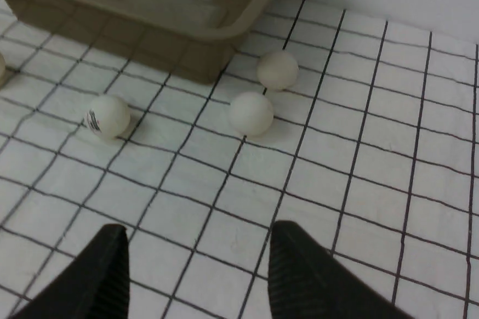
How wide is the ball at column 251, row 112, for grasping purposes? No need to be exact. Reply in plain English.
My estimate is 4 cm.
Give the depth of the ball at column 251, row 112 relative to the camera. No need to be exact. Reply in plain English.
Around 42 cm.
